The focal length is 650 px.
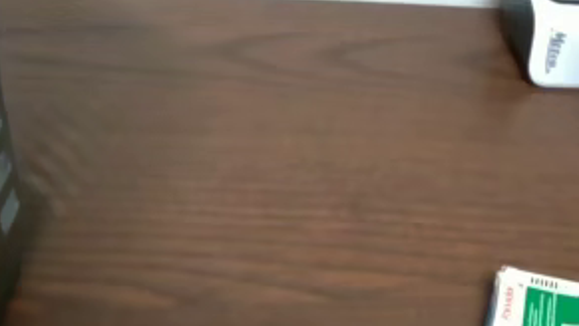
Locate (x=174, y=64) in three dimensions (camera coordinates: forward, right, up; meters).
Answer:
(0.510, -0.082, 0.072)

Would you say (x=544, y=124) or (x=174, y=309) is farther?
(x=544, y=124)

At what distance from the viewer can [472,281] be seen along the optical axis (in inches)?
13.44

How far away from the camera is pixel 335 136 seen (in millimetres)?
443

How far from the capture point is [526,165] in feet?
1.375

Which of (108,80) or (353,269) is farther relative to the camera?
(108,80)

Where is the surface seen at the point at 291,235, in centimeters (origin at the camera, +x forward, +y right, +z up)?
(36.9, 0.2, -4.1)

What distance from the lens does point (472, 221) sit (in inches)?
14.88

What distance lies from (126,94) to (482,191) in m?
0.254

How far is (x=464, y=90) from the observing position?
1.605 ft

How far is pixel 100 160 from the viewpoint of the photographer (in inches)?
16.55

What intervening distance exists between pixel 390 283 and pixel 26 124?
0.848 ft

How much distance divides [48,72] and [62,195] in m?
0.136

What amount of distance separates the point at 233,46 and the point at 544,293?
32.2 cm

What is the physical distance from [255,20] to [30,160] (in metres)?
0.227

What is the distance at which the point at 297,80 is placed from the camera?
0.496 metres

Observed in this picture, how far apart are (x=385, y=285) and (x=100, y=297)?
5.63 inches

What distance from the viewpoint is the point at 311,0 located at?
1.964ft

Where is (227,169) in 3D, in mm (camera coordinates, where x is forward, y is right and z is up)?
(414, -36, -5)

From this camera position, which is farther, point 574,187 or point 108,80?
point 108,80

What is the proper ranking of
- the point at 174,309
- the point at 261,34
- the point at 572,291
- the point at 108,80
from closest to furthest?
the point at 572,291 → the point at 174,309 → the point at 108,80 → the point at 261,34

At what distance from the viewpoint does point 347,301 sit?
0.332 meters

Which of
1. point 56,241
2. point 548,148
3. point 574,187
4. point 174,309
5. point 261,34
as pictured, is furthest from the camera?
point 261,34
